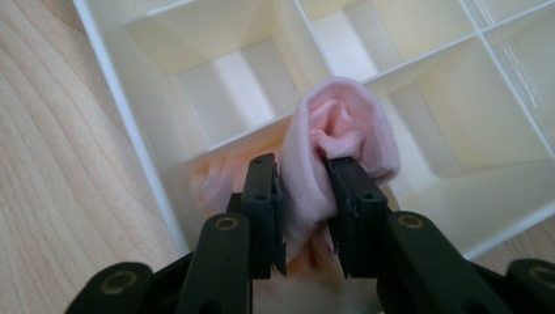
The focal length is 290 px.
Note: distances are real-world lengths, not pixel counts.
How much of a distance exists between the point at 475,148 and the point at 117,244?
0.603 ft

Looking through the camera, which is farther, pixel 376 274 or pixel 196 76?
pixel 196 76

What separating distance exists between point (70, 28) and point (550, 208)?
22.0cm

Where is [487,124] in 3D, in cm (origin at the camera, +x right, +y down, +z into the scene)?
(9.4, -1.4, 12.6)

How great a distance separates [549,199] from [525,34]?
4.77 inches

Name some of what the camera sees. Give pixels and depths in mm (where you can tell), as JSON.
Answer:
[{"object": "tray", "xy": [114, 85], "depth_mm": 71}, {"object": "rolled pink cloth", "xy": [343, 121]}]

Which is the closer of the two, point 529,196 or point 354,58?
point 529,196

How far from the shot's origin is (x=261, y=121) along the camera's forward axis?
0.495 ft

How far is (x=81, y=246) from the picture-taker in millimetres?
140

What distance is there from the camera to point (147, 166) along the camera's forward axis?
0.069 m

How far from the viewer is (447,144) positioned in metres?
0.155

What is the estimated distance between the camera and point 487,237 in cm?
7.5

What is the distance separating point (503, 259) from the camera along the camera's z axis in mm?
150

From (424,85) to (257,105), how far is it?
0.299 feet

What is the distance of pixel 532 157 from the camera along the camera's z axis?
0.374 feet

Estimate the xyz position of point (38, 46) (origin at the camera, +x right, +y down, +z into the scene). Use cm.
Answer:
(-12.9, -6.0, 15.3)

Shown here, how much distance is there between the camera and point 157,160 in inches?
3.02

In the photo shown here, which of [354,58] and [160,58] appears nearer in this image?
[160,58]
